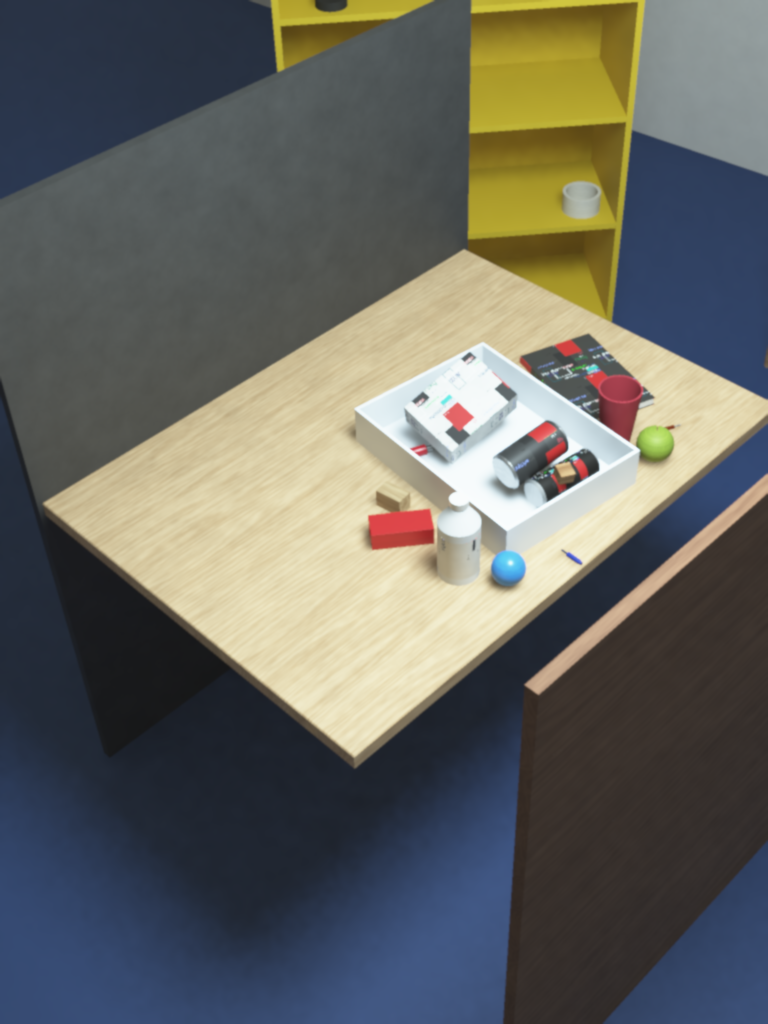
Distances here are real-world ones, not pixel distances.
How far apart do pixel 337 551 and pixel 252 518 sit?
0.553ft

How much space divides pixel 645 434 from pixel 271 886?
111.7 cm

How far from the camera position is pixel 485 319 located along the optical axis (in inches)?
105.59

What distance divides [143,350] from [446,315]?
663 millimetres

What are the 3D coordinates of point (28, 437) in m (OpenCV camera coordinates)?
(-0.590, -0.124, 2.235)

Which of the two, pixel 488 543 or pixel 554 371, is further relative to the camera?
pixel 554 371

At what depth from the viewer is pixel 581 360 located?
2550 mm

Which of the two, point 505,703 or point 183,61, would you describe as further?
point 183,61

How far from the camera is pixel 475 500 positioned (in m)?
2.298

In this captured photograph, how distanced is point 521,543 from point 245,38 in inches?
148.45

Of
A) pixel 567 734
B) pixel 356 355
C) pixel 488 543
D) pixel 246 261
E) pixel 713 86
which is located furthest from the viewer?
pixel 713 86

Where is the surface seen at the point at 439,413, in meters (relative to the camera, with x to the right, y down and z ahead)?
(0.096, -0.171, 2.342)

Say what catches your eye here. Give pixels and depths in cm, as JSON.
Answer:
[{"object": "block", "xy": [401, 529], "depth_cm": 220.6}]

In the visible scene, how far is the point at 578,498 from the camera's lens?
7.306ft

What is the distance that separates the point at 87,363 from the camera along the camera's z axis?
2.251 m

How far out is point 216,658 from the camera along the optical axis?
2933mm

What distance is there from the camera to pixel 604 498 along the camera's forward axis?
2.281 metres

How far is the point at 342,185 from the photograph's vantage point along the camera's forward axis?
249.5 centimetres
